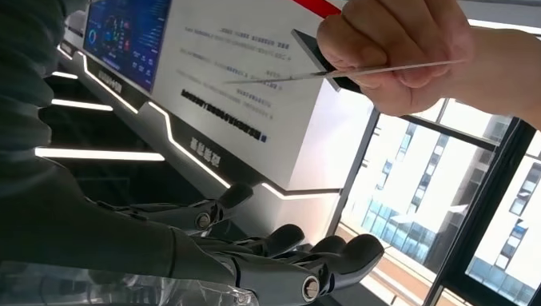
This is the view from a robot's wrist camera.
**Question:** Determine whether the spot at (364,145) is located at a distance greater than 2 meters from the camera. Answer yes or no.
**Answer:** yes

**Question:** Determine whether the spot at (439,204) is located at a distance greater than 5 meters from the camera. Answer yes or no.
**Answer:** no

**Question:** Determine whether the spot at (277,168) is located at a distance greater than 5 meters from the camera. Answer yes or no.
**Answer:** no

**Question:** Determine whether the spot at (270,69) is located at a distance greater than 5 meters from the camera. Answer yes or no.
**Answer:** no

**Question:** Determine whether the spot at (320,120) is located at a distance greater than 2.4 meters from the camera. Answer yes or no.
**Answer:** yes

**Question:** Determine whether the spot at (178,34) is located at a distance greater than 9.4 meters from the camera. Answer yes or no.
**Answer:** no

